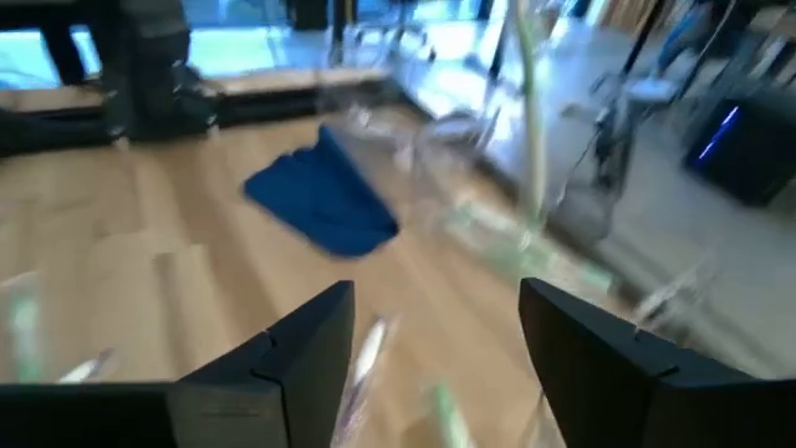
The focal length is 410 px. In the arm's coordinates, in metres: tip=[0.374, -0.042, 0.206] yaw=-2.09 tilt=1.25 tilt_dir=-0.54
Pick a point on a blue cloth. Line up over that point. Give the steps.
Blue cloth: at (314, 191)
Where the gripper would land: below the image
Error right in the image ~ -0.107 m
Error up in the image ~ 0.326 m
Image right, in the arm's axes = (cos(yaw), sin(yaw)) = (cos(-2.09), sin(-2.09)) = (-0.496, -0.868)
Image up, in the arm's axes = (-sin(yaw), cos(yaw)) = (0.868, -0.496)
Move = error right * image right + error up * image up = -0.107 * (-0.496, -0.868) + 0.326 * (0.868, -0.496) = (0.336, -0.069) m
Goal = tip + move = (0.374, -0.042) + (0.336, -0.069) = (0.710, -0.111) m
Distance to move = sqrt(0.336**2 + (-0.069)**2) = 0.343 m
Already lined up (within 0.02 m)? 0.343 >= 0.02, so no
